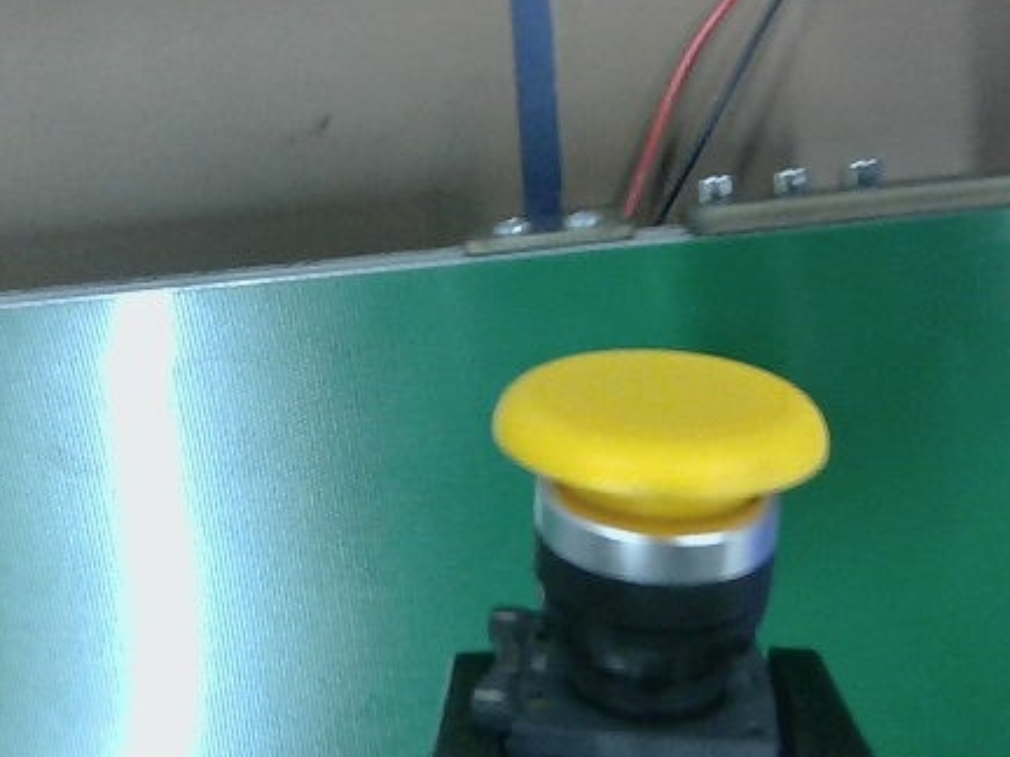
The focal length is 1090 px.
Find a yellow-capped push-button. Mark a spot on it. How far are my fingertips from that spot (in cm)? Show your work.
Where the fingertips would meet: at (634, 716), depth ≈ 16.0 cm
Yellow-capped push-button: at (660, 442), depth ≈ 13.4 cm
Ahead = object depth - fingertip depth = 13.4 - 16.0 = -2.6 cm
Right of the fingertips ≈ 0.1 cm
Down from the fingertips ≈ -4.3 cm
Total distance = √(ahead² + right² + down²) = √((-2.6)² + 0.1² + (-4.3)²) = 5.0 cm
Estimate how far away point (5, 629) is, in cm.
23.0
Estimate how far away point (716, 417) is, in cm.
14.0
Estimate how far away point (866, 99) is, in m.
0.27
